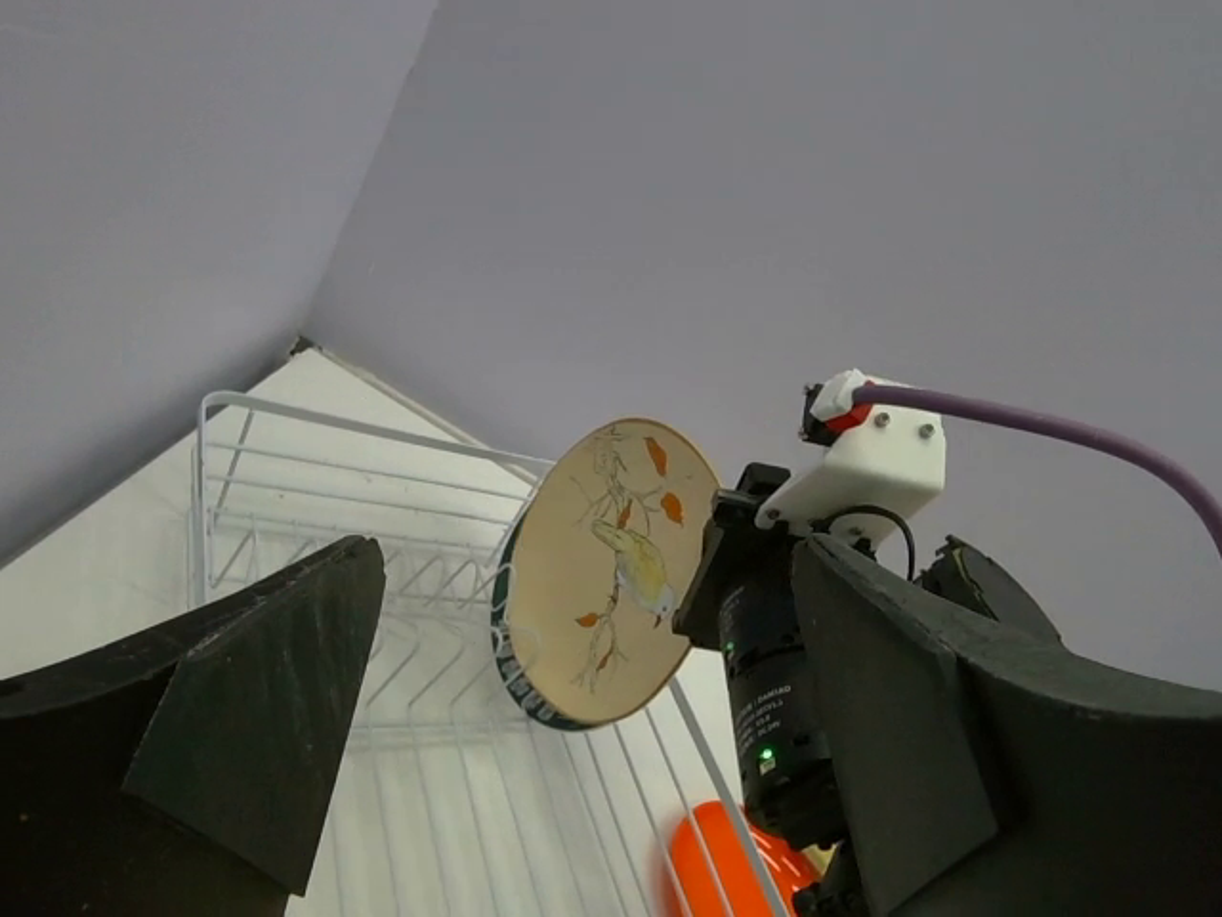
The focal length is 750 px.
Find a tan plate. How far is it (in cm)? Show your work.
Position in the image: (613, 526)
Edges: (579, 723), (633, 420)
Apparent span = √((633 - 579)² + (723 - 420)²) = 308 px
True span ≈ 20.3 cm
Depth = focal length · true span / apparent span = 750 · 20.3 / 308 = 49.4 cm
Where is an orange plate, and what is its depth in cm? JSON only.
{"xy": [791, 870], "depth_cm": 58.1}
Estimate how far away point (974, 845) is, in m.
0.08
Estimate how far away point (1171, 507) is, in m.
0.74
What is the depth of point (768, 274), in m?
0.69
